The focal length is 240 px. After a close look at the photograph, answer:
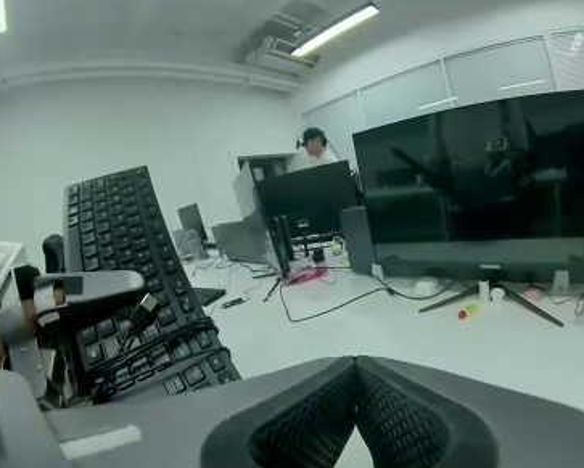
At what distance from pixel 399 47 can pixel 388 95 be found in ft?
2.251

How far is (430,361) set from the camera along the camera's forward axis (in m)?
0.382

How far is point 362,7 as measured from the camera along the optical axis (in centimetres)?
196.1

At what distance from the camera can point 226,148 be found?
3.476 meters

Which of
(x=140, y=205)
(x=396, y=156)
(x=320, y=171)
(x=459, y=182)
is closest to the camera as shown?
(x=140, y=205)

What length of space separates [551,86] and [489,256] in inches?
115.47

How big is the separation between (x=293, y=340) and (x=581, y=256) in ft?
2.321

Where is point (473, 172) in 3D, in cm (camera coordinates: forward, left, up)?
(40.9, -37.6, 13.4)

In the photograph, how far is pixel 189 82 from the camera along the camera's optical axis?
3075 millimetres

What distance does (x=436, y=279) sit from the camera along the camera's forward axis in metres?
0.626

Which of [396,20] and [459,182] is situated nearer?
[459,182]

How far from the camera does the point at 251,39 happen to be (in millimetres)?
3173

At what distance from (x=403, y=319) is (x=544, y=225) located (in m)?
0.397

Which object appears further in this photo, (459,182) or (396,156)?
(396,156)

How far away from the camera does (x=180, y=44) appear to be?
275.1cm

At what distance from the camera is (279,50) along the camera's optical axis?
3.085m

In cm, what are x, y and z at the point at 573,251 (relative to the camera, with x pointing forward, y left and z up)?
(28.3, -55.9, -3.8)

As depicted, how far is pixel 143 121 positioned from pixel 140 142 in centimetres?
26.9

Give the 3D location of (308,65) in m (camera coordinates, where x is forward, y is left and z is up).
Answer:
(3.546, -0.138, 2.759)

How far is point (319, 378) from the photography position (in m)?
0.083

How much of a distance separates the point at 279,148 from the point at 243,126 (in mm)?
707

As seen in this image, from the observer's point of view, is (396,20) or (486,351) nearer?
(486,351)

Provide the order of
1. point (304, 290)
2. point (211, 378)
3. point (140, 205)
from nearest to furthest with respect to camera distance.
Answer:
point (211, 378)
point (140, 205)
point (304, 290)
